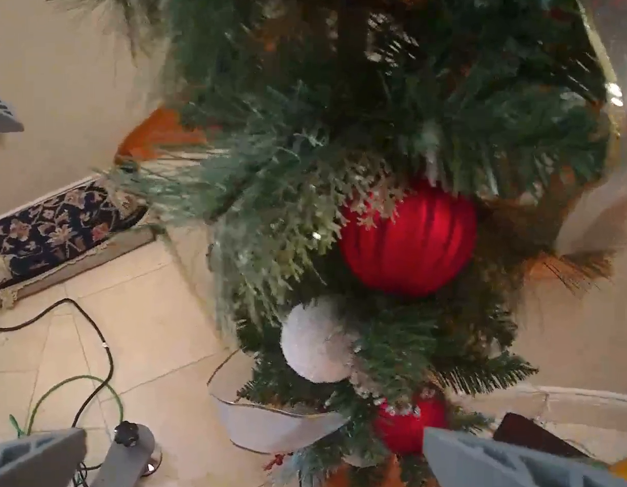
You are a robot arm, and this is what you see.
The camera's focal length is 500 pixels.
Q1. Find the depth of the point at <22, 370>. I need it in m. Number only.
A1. 1.33

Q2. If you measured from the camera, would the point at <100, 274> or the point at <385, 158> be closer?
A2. point at <385, 158>

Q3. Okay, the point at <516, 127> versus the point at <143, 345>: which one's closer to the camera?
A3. point at <516, 127>

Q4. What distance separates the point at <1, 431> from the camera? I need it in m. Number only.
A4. 1.19

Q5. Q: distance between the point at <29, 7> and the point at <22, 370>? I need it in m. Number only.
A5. 1.05

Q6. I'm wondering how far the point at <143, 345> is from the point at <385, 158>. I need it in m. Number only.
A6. 1.31

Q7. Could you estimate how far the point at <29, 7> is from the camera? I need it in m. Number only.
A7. 1.31

